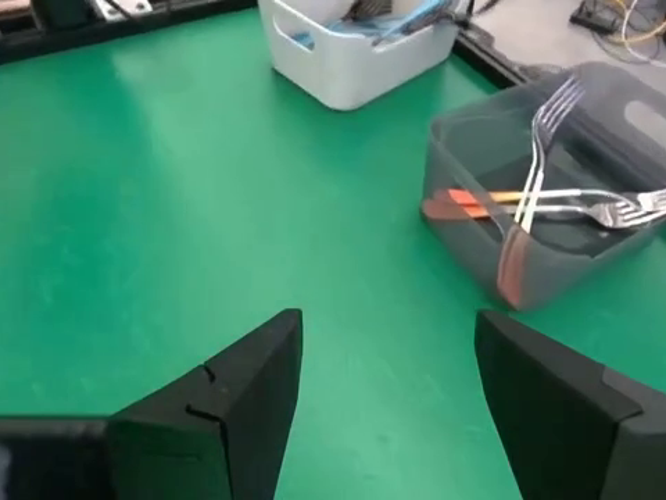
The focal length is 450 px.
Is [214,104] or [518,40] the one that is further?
[518,40]

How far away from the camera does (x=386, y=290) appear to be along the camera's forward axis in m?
0.32

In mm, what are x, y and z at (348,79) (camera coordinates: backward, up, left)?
(-414, 156, -15)

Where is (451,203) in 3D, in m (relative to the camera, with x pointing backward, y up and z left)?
(-0.315, 0.033, -0.084)

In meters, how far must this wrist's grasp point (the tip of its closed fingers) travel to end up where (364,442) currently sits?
0.18

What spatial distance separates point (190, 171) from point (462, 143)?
0.23 m

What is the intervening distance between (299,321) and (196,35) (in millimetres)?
518

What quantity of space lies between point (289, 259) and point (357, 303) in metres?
0.06

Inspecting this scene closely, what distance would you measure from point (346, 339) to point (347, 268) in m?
0.06

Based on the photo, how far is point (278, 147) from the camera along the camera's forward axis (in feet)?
1.35

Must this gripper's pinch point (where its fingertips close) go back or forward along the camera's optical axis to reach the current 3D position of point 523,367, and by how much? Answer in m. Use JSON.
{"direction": "back", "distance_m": 0.029}

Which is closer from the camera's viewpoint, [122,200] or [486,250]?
[486,250]

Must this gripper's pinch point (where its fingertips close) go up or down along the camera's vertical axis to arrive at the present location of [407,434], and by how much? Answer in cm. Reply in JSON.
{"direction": "down", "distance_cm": 8.9}

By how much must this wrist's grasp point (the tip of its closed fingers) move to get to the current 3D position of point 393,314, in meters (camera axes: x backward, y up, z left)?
(-0.202, -0.025, -0.027)

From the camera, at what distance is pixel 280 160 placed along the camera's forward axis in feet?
1.32

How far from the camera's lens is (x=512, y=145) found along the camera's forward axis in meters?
0.38

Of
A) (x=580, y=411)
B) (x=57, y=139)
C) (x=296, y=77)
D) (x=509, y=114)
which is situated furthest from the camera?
(x=296, y=77)

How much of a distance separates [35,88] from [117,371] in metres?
0.33

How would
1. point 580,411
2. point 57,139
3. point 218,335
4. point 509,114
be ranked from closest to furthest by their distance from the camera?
point 580,411 < point 218,335 < point 509,114 < point 57,139

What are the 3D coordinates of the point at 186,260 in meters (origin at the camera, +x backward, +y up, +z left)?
(-0.336, -0.008, 0.107)

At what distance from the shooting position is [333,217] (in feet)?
1.19

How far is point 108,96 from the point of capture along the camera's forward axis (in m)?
0.45

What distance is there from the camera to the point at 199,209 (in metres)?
0.37

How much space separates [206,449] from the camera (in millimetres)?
55

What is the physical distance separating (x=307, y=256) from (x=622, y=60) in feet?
7.93

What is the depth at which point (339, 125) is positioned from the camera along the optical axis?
434 millimetres

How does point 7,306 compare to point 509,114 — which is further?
point 509,114
